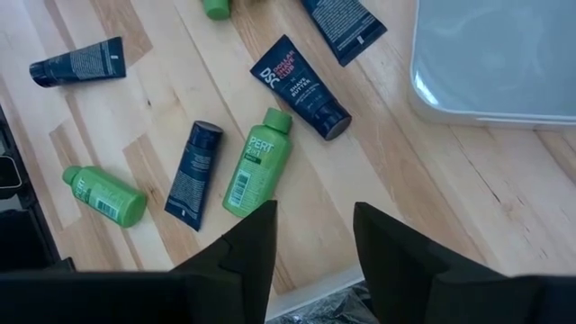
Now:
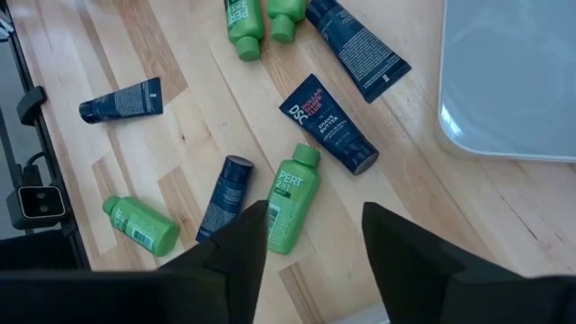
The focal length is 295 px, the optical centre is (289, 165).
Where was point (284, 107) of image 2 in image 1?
[255, 70]
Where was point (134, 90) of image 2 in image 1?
[93, 50]
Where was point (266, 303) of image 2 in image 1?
hidden
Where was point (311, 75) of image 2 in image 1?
[284, 36]
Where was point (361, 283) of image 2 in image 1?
[332, 248]
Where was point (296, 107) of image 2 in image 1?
[268, 70]
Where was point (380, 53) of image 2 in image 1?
[355, 12]
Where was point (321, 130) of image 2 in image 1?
[293, 94]
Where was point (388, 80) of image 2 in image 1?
[363, 42]
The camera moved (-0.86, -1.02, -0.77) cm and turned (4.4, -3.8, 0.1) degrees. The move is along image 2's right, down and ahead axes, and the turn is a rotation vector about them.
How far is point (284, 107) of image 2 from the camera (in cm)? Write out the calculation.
In image 1: (255, 70)
Lens distortion: small
Without the rotation = (255, 70) rotated by (-4.4, 3.8, -0.1) degrees = (275, 95)
Disparity in y = 95 - 107 = -12 px
Pixels from centre = 95 - 165 = -70 px
Depth = (focal length * move down - pixels from centre * move ahead) / disparity = (295 * (-1.02) - (-70) * (-0.77)) / (-12) = (-300.9 - 53.9) / (-12) = -354.8 / (-12) = 29.6 cm
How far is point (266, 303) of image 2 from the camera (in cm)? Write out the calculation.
In image 1: hidden, so can't triangulate
Depth: about 28.2 cm
